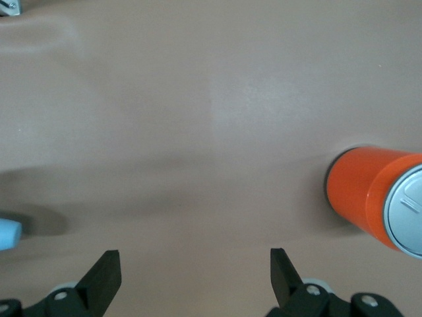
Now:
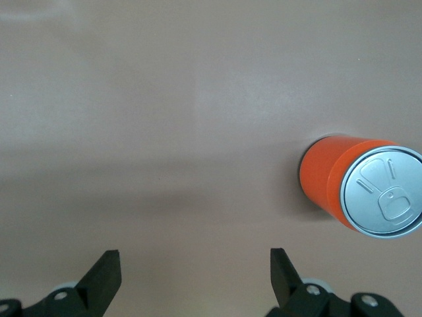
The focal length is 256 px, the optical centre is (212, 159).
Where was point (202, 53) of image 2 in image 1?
[215, 71]
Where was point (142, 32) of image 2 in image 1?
[151, 54]
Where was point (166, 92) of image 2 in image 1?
[181, 115]
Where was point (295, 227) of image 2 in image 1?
[325, 244]
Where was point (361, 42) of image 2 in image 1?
[381, 47]
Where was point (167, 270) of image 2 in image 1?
[193, 299]
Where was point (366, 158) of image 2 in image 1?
[410, 176]
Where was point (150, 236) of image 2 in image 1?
[174, 265]
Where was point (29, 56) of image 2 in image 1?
[34, 88]
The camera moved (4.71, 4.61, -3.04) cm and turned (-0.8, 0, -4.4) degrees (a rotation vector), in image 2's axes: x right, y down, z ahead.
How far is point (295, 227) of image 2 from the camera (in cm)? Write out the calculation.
In image 1: (325, 244)
Lens distortion: small
Corrected for the turn = (325, 244) rotated by (0.8, 0, 4.4) degrees = (318, 248)
Disparity in x = 318 - 295 = 23 px
Pixels from centre = 318 - 212 = 106 px
Depth = (focal length * move right - pixels from centre * move ahead) / disparity = (256 * 4.71 - 106 * (-3.04)) / 23 = (1205.76 - (-322.24)) / 23 = 1528 / 23 = 66.4 cm
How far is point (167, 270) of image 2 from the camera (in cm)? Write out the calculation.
In image 1: (193, 299)
Lens distortion: small
Corrected for the turn = (193, 299) rotated by (0.8, 0, 4.4) degrees = (183, 293)
Disparity in y = 293 - 270 = 23 px
Pixels from centre = 293 - 159 = 134 px
Depth = (focal length * move down - pixels from centre * move ahead) / disparity = (256 * 4.61 - 134 * (-3.04)) / 23 = (1180.16 - (-407.36)) / 23 = 1587.52 / 23 = 69.0 cm
